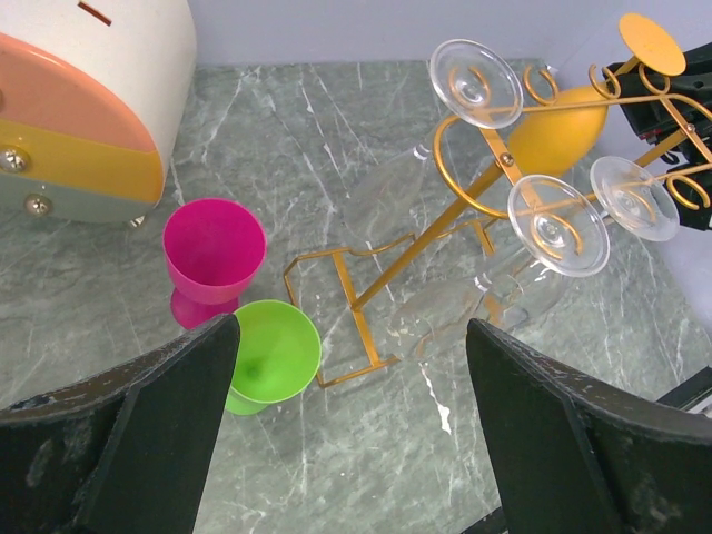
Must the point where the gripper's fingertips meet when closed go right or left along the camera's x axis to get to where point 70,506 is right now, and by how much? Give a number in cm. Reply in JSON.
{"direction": "left", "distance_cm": 4.4}

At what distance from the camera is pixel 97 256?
48.3 cm

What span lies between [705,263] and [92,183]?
99.9 centimetres

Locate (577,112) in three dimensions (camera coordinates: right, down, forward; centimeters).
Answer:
(22.9, -16.1, 44.3)

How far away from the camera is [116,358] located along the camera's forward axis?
0.45m

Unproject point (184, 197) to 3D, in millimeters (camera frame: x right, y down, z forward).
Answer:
(-215, -91, 546)

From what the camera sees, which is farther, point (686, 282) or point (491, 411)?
point (686, 282)

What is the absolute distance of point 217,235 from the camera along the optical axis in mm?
414

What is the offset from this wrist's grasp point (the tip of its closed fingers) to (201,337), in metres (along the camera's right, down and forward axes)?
(-0.044, 0.000, -0.026)

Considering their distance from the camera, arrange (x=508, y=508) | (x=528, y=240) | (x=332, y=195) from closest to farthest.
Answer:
(x=508, y=508) → (x=528, y=240) → (x=332, y=195)

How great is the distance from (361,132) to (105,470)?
668 mm

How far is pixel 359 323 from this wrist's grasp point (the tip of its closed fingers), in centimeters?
41.4

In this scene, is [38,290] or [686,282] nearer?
[38,290]

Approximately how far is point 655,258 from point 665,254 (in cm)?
3.5

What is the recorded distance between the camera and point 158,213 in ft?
1.73

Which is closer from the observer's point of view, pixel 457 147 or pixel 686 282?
pixel 457 147

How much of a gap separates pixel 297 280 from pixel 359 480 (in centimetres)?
24.7

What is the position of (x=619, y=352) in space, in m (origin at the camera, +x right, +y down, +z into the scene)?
(0.433, 0.135, 0.707)

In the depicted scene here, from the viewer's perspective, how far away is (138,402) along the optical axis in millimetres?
83

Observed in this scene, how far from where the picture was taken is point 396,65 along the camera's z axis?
78.0 centimetres

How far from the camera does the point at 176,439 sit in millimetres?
101

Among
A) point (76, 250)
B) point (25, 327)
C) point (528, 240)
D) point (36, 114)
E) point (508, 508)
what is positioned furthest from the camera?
point (76, 250)

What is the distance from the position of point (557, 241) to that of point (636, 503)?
0.22m

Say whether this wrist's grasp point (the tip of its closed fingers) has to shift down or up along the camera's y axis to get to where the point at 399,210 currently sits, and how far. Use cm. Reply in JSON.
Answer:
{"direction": "up", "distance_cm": 7.5}

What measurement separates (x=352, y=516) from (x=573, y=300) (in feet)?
1.60

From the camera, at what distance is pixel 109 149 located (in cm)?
35.8

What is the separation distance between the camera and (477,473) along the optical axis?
21.42 inches
